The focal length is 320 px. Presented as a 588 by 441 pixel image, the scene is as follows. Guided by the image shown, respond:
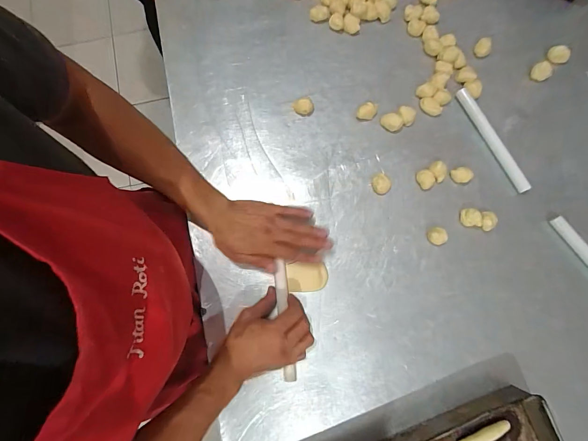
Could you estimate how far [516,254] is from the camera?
53.9 centimetres

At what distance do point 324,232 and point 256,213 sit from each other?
115 mm

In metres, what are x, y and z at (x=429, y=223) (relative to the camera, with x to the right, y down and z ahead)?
(0.237, 0.004, 0.554)

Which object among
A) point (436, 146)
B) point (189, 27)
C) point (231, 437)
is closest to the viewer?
point (231, 437)

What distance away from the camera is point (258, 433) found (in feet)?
1.638

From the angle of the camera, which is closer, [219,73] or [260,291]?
[260,291]

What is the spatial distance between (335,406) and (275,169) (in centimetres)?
40.5

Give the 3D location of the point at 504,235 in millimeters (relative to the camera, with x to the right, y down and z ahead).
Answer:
(360, 25, 543)

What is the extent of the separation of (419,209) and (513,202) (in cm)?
15.9

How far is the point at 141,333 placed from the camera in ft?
1.001

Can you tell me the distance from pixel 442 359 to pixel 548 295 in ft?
0.688

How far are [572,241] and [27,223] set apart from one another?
28.43 inches

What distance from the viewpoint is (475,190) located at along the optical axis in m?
0.556

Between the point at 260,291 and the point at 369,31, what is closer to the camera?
the point at 260,291

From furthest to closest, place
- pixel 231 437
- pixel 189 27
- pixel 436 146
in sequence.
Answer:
pixel 189 27 > pixel 436 146 > pixel 231 437

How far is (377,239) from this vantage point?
553 millimetres

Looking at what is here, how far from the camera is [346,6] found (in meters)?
0.626

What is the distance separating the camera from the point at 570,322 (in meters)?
0.511

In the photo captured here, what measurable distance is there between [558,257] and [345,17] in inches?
22.69

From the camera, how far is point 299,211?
0.523 meters

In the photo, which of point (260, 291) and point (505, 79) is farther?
point (505, 79)

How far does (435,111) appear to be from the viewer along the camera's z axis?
23.04 inches

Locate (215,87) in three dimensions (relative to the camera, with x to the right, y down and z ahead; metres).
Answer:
(-0.150, -0.253, 0.606)
